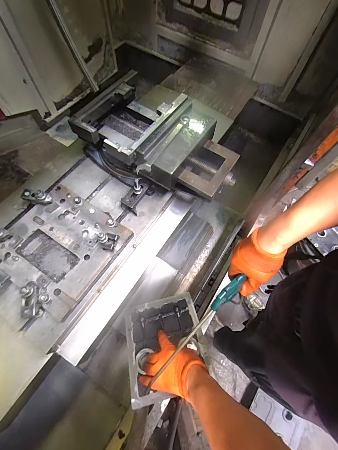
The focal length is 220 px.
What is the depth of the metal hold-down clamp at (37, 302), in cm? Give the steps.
Endpoints: (31, 281), (31, 318)
Physical size ≈ 10.7 cm
Apparent size = 318 - 281 = 37 px
Depth = focal length * physical size / apparent size = 220 * 10.7 / 37 = 63.6 cm
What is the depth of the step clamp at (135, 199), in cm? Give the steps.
Endpoints: (146, 181), (126, 209)
Physical size ≈ 12.7 cm
Apparent size = sqrt((146 - 126)^2 + (209 - 181)^2) = 34 px
Depth = focal length * physical size / apparent size = 220 * 12.7 / 34 = 82.2 cm
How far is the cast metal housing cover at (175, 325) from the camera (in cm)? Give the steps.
Endpoints: (160, 299), (167, 399)
Physical size ≈ 28.1 cm
Apparent size = sqrt((167 - 160)^2 + (399 - 299)^2) = 100 px
Depth = focal length * physical size / apparent size = 220 * 28.1 / 100 = 61.8 cm
